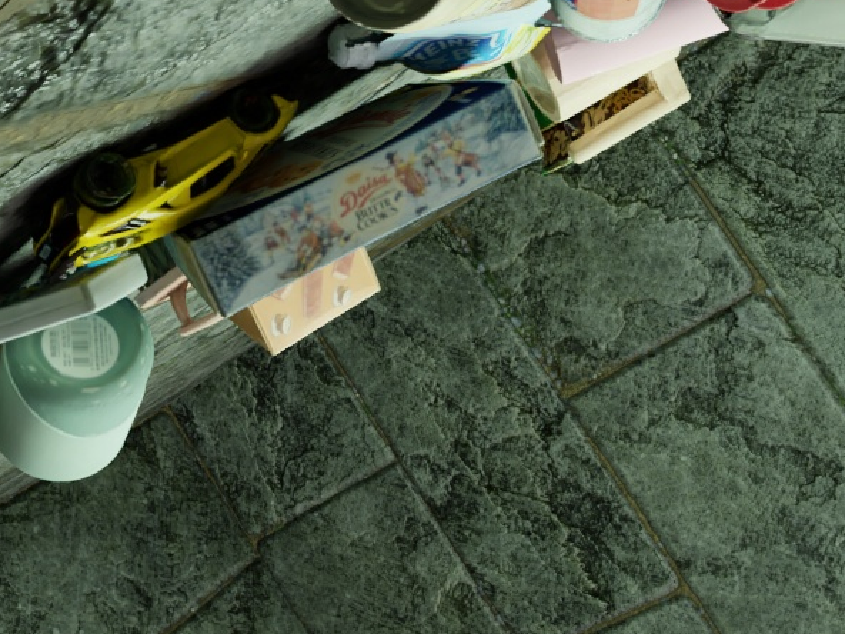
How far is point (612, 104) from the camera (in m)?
0.94
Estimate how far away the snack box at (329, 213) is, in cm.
71.2
